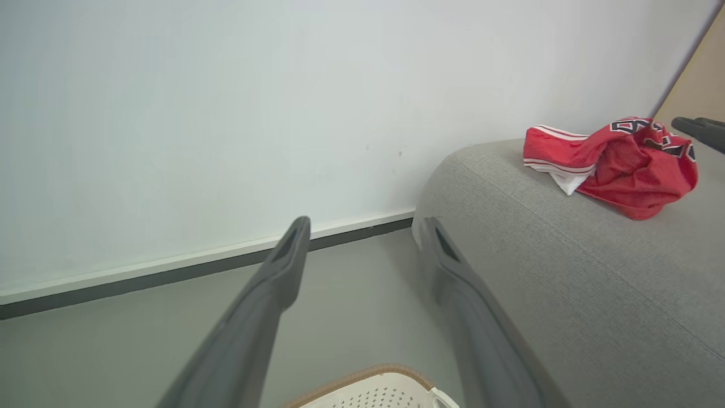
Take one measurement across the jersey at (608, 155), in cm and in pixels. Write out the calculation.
Physical span ≈ 11.8 cm
Edges: (606, 125), (614, 207)
Span in the image = sqrt((614 - 606)^2 + (207 - 125)^2) = 82 px
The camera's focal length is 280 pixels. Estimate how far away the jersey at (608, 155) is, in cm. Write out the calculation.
Distance = focal length * physical span / span in the image = 280 * 11.8 / 82 = 40.3 cm
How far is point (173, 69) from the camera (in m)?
0.382
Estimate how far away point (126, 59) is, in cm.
35.2
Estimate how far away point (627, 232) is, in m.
0.359
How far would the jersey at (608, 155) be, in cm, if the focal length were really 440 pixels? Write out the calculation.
Distance = focal length * physical span / span in the image = 440 * 11.8 / 82 = 63.3 cm
